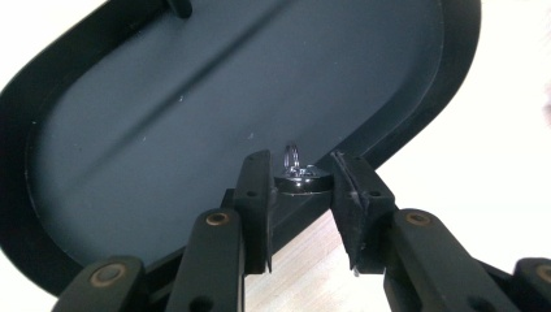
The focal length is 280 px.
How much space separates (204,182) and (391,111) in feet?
0.437

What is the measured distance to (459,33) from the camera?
0.185 metres

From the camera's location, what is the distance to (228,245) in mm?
62

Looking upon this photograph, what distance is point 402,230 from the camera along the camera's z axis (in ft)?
0.220

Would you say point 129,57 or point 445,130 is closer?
point 129,57

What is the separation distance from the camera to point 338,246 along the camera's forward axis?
19.3 cm

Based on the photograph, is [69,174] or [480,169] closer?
[69,174]

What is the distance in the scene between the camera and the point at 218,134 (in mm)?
177

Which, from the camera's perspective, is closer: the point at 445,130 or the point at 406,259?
the point at 406,259

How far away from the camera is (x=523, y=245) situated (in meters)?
0.213

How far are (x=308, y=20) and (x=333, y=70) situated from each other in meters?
0.035

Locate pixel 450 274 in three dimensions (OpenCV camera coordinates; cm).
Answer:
(3.3, 2.3, 5.3)

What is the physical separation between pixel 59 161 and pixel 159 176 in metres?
0.058

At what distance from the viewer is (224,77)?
0.175 metres

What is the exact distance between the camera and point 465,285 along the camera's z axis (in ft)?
0.166

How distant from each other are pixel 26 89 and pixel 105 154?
0.050 meters

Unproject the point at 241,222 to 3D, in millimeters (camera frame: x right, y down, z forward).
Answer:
(-9, 17, 70)
